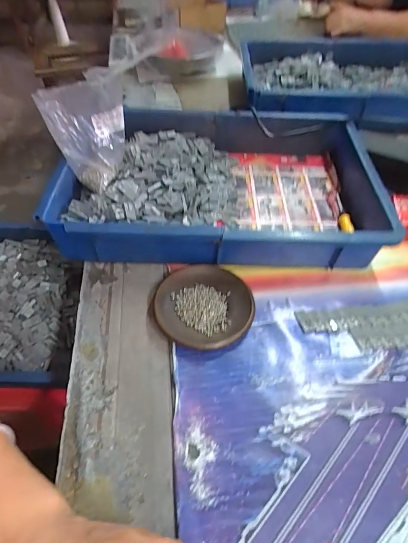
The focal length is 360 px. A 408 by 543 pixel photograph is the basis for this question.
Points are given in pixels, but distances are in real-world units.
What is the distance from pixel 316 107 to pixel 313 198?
167mm

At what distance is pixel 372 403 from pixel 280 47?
0.768 m

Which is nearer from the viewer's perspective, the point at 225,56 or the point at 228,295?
the point at 228,295

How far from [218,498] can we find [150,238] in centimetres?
26.2

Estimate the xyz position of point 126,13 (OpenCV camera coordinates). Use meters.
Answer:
(-0.266, -0.887, 1.210)

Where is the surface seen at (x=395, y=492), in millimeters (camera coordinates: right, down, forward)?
(166, 192, 312)

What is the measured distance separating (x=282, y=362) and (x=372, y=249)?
7.11 inches

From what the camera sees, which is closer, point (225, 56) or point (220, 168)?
point (220, 168)

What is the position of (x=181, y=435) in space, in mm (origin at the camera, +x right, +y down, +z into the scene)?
(-20, 152, 335)

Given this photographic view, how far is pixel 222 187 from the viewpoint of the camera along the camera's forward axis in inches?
22.04

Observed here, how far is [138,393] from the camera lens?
1.181 feet

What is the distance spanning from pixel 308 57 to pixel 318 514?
84.2cm

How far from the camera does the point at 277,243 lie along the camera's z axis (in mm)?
411

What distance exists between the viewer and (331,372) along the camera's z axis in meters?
0.380

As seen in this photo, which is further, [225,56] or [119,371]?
[225,56]

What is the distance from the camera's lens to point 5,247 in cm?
65.3

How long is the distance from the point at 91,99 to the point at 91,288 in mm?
259

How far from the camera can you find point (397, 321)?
419mm

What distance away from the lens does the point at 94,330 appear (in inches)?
16.07

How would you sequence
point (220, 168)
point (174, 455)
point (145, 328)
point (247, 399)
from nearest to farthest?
1. point (174, 455)
2. point (247, 399)
3. point (145, 328)
4. point (220, 168)

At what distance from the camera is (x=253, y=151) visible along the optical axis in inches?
24.71

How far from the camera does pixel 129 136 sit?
2.001 ft

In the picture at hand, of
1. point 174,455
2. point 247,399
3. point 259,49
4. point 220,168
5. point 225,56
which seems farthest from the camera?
point 225,56
